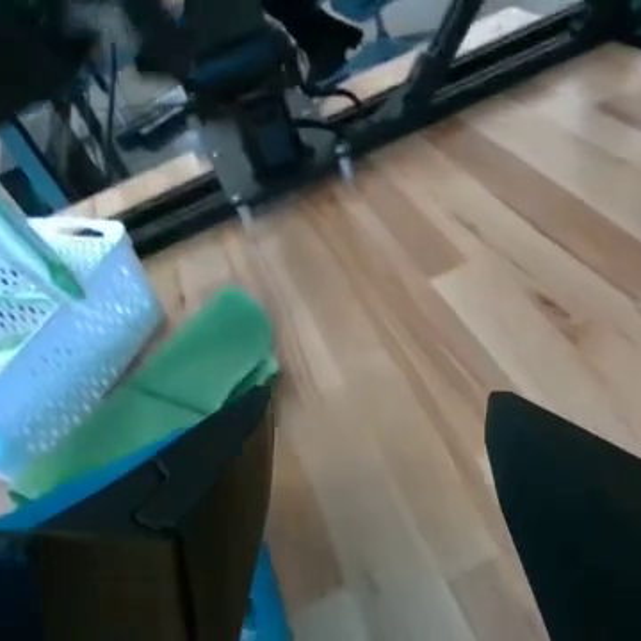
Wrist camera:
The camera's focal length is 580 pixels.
Q1. In an upside-down mirrored copy of this picture, flipped only top to bottom, which half holds the part of the basket at (4, 419): left or right?
A1. left

Q2. From the middle of the image, which direction, left or right, should a sideways sweep go so that it reaches the border having never met the green cloth at (214, 358)?
A2. right

